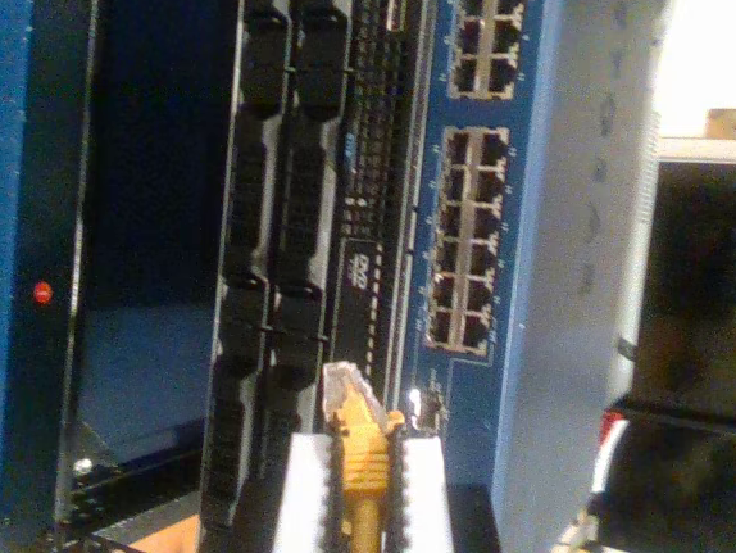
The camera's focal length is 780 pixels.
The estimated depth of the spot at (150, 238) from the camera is 462 millimetres.
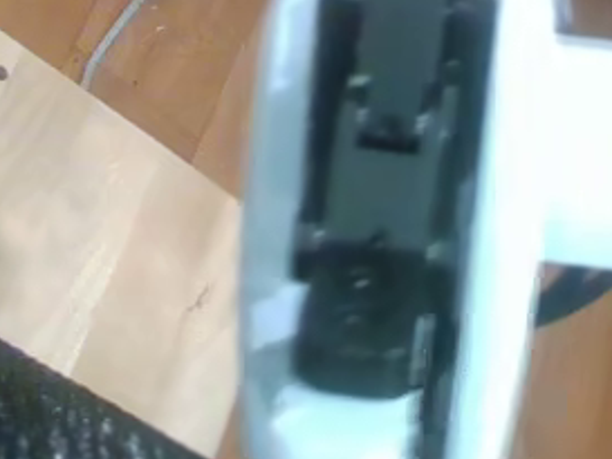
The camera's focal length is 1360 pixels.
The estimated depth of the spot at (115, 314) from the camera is 699 millimetres.
